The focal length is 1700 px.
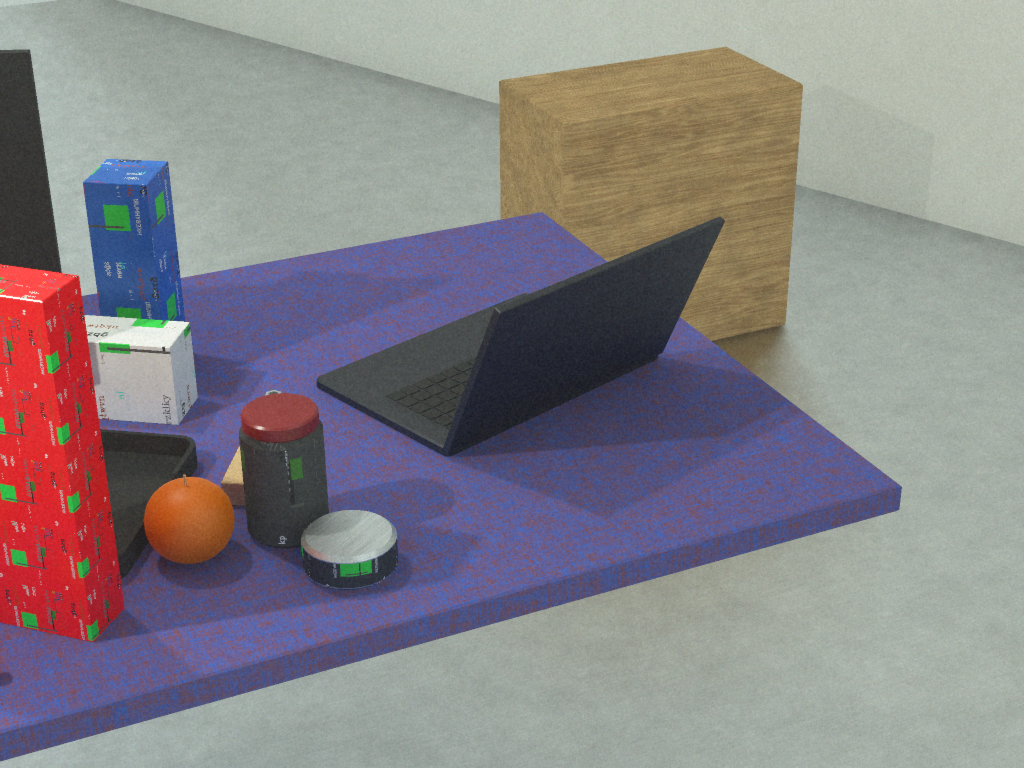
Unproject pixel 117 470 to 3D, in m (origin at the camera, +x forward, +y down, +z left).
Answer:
(1.667, 0.085, 0.388)

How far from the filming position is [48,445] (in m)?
1.34

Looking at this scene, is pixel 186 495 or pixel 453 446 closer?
pixel 186 495

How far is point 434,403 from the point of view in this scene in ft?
5.79

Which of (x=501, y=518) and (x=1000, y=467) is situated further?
(x=1000, y=467)

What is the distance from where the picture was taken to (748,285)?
134.46 inches

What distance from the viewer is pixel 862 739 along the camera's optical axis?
2334 millimetres

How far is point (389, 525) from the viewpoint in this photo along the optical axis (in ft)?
4.97

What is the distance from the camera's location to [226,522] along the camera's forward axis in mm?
1504

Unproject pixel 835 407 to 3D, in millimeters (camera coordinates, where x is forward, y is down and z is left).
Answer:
(3186, 44, -608)

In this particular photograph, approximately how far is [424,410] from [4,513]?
0.49m

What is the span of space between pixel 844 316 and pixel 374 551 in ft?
7.33

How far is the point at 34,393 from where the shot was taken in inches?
51.90

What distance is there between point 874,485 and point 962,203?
96.55 inches

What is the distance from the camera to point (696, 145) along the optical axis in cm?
321.8

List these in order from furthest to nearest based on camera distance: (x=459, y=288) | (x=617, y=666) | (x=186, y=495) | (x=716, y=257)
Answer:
(x=716, y=257) → (x=617, y=666) → (x=459, y=288) → (x=186, y=495)

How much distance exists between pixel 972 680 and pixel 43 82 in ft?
11.62
